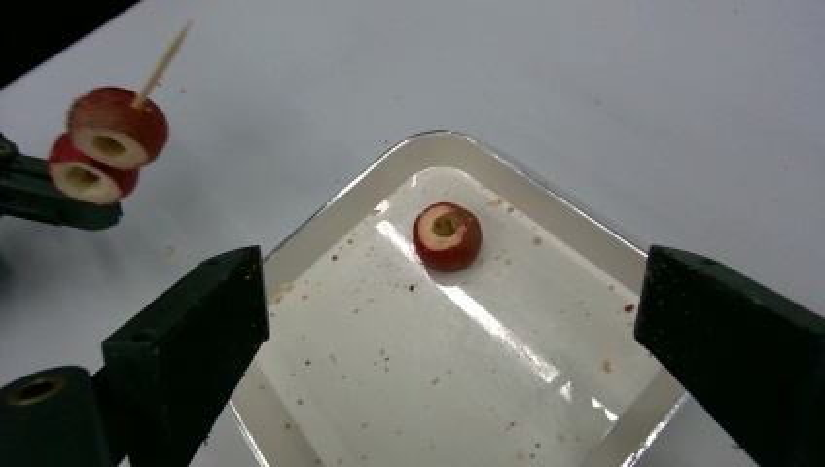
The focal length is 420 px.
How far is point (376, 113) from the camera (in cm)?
24.4
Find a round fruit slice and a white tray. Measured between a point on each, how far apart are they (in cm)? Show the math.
Round fruit slice: pixel (119, 131), depth ≈ 14.6 cm
White tray: pixel (477, 366), depth ≈ 16.3 cm
Difference in the image plane ≈ 15.4 cm
Depth difference = 16.3 - 14.6 = 1.7 cm
Distance = √(difference in the image plane² + depth difference²) = √(15.4² + 1.7²) = 15.5 cm
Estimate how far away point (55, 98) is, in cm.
33.6
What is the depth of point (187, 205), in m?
0.244
